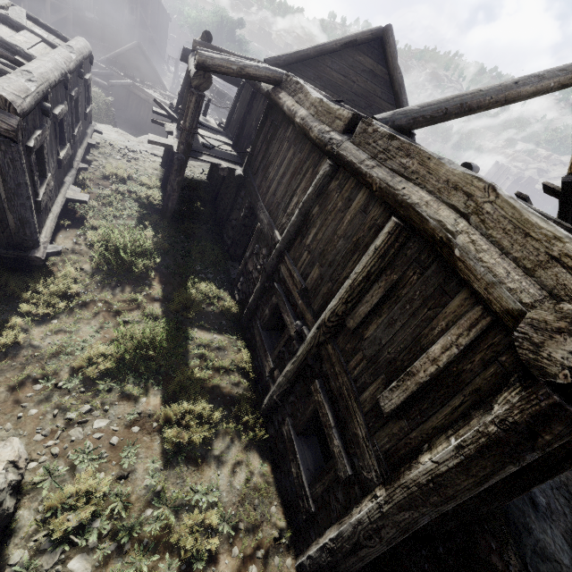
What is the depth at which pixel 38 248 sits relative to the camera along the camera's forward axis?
6312 millimetres

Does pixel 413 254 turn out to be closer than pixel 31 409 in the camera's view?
Yes

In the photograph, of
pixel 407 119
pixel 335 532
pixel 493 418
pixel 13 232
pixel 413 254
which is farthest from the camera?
pixel 13 232

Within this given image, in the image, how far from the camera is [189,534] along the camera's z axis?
4262 millimetres

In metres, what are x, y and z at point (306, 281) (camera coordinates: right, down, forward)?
(0.40, -0.08, 5.65)

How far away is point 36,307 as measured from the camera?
19.4 feet

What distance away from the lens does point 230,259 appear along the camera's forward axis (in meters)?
9.94

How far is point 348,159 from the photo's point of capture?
498 cm

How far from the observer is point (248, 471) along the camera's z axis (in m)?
5.23

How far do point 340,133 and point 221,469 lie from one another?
6.56 m

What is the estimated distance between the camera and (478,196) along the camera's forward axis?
3057 mm

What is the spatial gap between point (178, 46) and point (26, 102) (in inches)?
3982

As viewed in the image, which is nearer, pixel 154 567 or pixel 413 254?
pixel 413 254

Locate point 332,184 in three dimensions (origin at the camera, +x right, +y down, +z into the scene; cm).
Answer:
(89, -192, 541)

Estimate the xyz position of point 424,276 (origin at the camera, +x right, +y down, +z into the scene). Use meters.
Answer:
(1.66, -0.11, 3.42)

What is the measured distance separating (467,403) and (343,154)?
426 centimetres

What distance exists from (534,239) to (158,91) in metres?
37.7

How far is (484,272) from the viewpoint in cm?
277

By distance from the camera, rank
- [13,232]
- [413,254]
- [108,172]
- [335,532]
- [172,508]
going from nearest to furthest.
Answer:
[413,254] < [335,532] < [172,508] < [13,232] < [108,172]

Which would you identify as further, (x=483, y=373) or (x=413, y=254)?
(x=413, y=254)

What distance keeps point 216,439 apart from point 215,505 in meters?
1.03

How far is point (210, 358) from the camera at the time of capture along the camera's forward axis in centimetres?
670

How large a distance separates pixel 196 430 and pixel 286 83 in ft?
29.3
